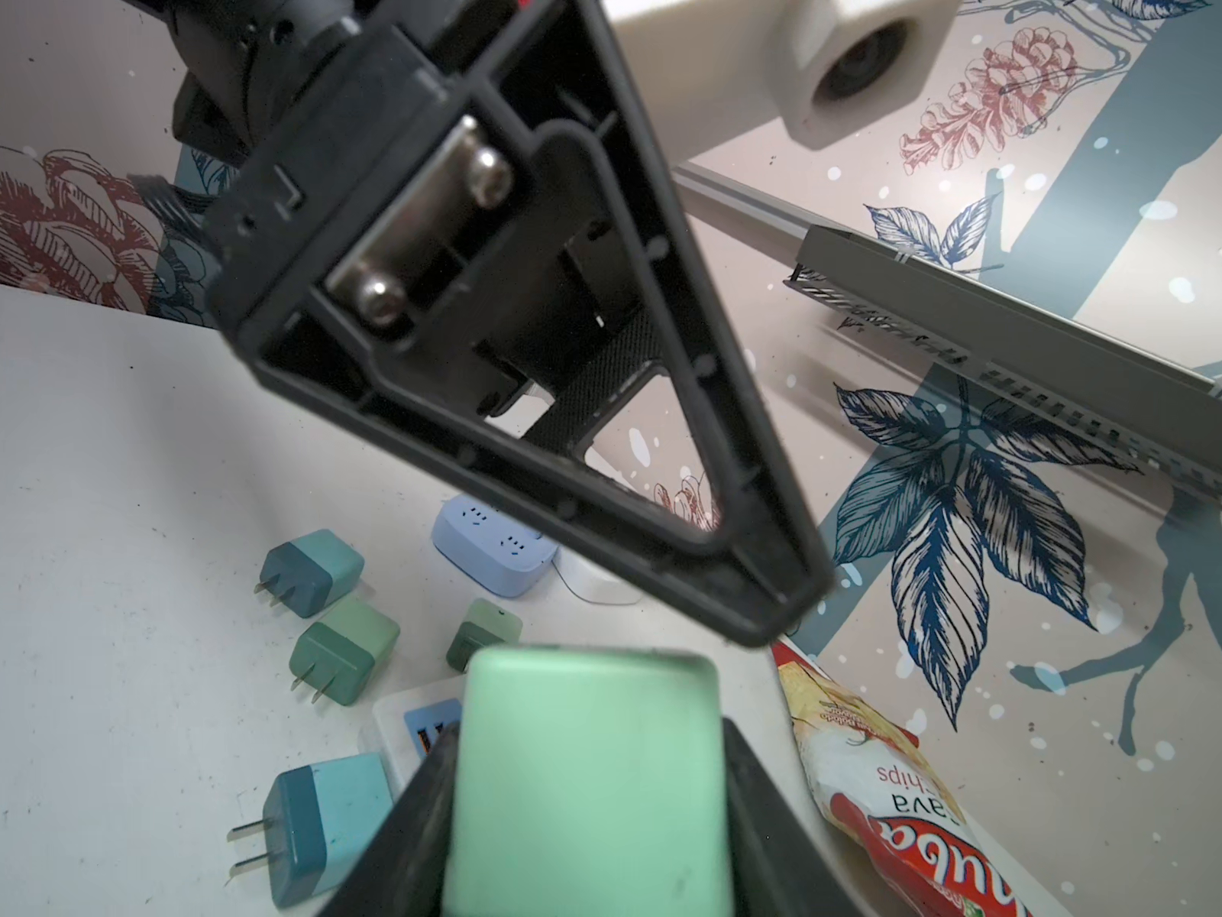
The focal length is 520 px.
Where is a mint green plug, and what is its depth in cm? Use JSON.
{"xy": [588, 785], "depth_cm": 7.4}
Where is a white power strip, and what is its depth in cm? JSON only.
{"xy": [410, 714], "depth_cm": 26.6}
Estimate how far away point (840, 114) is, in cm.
11.7
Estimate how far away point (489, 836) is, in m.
0.072
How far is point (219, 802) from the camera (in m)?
0.223
